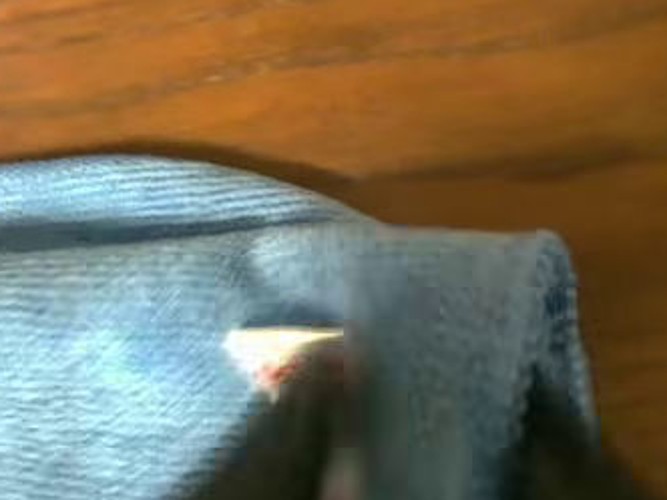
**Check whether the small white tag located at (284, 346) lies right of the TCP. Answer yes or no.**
no

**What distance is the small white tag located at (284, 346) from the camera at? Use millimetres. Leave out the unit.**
108

